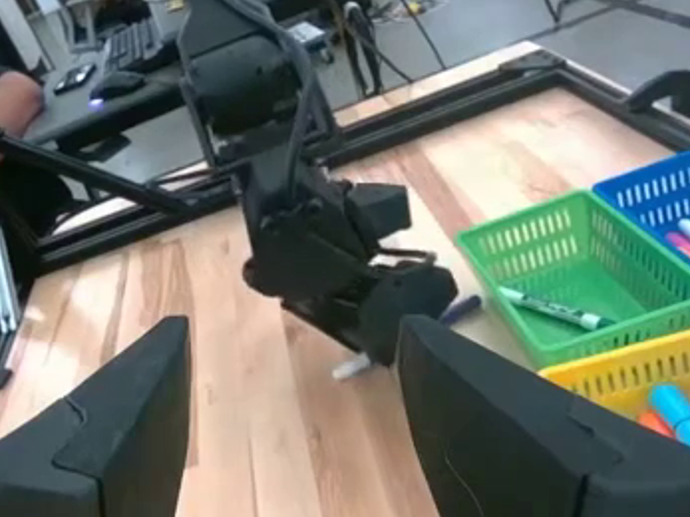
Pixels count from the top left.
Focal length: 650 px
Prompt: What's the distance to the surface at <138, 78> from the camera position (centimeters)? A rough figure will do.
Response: 116 centimeters

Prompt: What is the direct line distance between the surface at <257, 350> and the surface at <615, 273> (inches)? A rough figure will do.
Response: 12 inches

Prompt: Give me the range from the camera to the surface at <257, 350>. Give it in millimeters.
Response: 579 millimeters

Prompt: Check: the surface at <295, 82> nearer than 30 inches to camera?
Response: yes

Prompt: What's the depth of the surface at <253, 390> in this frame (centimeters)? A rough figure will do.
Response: 54 centimeters

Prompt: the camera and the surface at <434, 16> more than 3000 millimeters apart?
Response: yes

